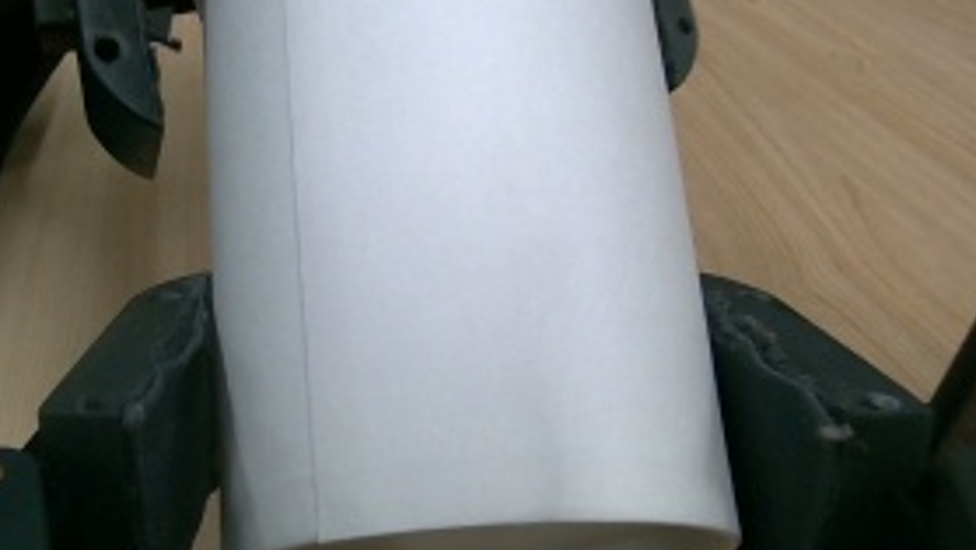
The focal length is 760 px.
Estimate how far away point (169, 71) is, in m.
0.42
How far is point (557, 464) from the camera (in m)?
0.07
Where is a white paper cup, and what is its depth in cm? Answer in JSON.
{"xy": [474, 439], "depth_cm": 6.7}
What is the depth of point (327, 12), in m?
0.08
